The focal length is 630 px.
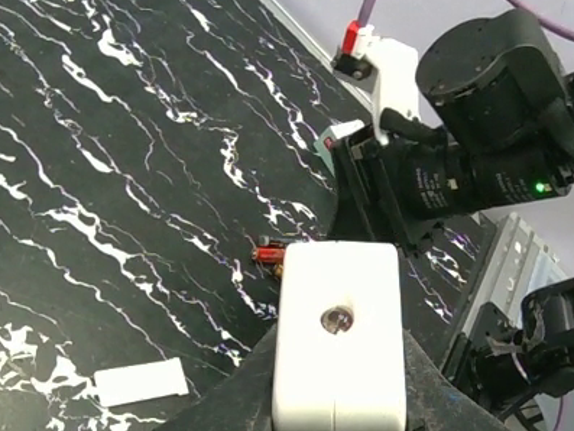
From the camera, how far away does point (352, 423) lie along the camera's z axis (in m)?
0.09

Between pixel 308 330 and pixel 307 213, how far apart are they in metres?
0.51

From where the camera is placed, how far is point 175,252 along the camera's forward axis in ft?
1.64

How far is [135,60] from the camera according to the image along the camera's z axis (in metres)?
0.59

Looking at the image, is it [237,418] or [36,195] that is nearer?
[237,418]

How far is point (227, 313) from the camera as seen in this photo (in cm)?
49.6

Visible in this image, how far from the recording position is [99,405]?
1.323ft

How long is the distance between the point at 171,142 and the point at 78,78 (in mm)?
88

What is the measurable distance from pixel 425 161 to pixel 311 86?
338mm

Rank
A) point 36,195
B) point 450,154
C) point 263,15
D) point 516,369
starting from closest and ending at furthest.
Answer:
1. point 450,154
2. point 36,195
3. point 516,369
4. point 263,15

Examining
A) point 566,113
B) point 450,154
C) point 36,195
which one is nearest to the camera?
point 566,113

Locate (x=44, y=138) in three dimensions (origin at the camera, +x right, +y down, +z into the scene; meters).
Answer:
(-0.179, -0.057, 0.492)

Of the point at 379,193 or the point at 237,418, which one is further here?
the point at 379,193

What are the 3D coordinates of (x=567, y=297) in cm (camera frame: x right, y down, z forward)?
(25.0, 7.2, 52.9)

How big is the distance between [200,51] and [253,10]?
0.12 m

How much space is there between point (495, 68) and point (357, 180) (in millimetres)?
133

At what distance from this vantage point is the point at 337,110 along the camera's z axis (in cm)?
73.0

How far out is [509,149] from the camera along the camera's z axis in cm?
36.8

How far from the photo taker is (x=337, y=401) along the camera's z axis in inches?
3.58

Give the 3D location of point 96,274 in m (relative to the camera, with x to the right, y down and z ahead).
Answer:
(-0.132, 0.042, 0.453)

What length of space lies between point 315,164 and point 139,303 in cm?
26.6

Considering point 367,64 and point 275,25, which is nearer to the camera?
point 367,64

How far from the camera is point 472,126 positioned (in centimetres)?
35.2
